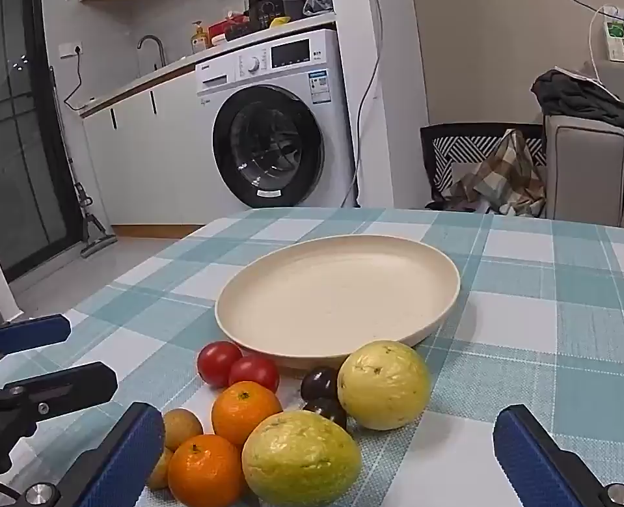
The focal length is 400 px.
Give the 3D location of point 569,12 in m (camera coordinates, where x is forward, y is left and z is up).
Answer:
(1.099, -0.967, 0.981)

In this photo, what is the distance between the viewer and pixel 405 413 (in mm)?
182

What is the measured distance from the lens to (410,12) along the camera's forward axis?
1.375 m

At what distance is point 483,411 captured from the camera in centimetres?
19.9

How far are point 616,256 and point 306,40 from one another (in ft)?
3.783

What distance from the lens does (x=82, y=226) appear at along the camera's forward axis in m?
2.233

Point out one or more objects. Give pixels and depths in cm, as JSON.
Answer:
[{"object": "table", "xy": [604, 370], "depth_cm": 20.0}, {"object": "cream plate", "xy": [272, 279], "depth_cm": 38.1}]

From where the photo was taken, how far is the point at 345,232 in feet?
1.628

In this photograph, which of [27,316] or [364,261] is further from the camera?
[27,316]

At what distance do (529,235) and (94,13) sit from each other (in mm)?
2788

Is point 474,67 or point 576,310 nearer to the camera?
point 576,310

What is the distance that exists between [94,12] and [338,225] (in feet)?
8.526

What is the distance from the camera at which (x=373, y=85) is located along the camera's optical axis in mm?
1181

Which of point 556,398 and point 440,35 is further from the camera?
point 440,35

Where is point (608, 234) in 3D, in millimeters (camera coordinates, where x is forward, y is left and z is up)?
(378, -347, 33)

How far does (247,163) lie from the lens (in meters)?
1.530

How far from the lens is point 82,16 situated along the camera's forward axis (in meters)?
1.927

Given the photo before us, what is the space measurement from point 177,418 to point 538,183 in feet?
5.198
